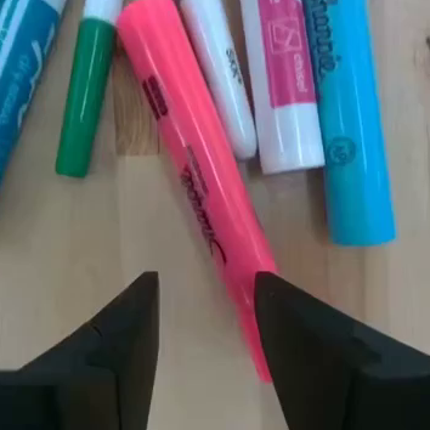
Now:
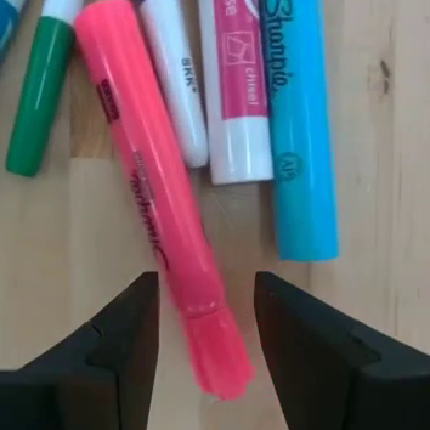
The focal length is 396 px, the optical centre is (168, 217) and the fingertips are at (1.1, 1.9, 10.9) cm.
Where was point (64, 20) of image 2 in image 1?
[106, 20]
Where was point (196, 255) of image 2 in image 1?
[251, 247]
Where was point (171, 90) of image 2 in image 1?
[217, 82]
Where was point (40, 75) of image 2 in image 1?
[85, 77]
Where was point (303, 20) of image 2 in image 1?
[347, 0]
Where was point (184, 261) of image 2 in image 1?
[239, 253]
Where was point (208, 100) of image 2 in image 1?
[254, 90]
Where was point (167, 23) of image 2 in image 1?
[208, 16]
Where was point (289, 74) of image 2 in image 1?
[337, 58]
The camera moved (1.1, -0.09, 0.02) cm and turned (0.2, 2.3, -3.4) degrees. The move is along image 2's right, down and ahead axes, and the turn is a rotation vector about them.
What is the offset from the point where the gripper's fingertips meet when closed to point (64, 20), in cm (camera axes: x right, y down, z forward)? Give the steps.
In image 1: (106, 20)
Lens distortion: small
Without the rotation = (106, 20) rotated by (-0.2, -2.3, 3.4) degrees = (102, 17)
Parallax in x = 102 - 64 = 38 px
Pixels from centre = 102 - 168 = -66 px
Depth = (focal length * move right - pixels from centre * move ahead) / parallax = (396 * 1.1 - (-66) * 0.02) / 38 = (435.6 - (-1.32)) / 38 = 436.92 / 38 = 11.5 cm
Right of the camera = (x - centre x) * depth / focal length = (64 - 168) * 11.5 / 396 = -3.0 cm
Down from the camera = (y - centre y) * depth / focal length = (20 - 217) * 11.5 / 396 = -5.7 cm
Offset = (right, down, depth) - fingertips = (-3.0, -5.7, 11.5) - (1.1, 1.9, 10.9) = (-4.1, -7.6, 0.6) cm
Between the fingers? no
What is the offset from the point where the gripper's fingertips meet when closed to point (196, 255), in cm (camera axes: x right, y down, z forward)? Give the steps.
In image 1: (251, 247)
Lens distortion: small
Without the rotation = (251, 247) rotated by (-0.2, -2.3, 3.4) degrees = (233, 253)
Parallax in x = 233 - 196 = 37 px
Pixels from centre = 233 - 168 = 65 px
Depth = (focal length * move right - pixels from centre * move ahead) / parallax = (396 * 1.1 - 65 * 0.02) / 37 = (435.6 - 1.3) / 37 = 434.3 / 37 = 11.7 cm
Right of the camera = (x - centre x) * depth / focal length = (196 - 168) * 11.7 / 396 = 0.8 cm
Down from the camera = (y - centre y) * depth / focal length = (255 - 217) * 11.7 / 396 = 1.1 cm
Offset = (right, down, depth) - fingertips = (0.8, 1.1, 11.7) - (1.1, 1.9, 10.9) = (-0.3, -0.8, 0.8) cm
Between the fingers? maybe
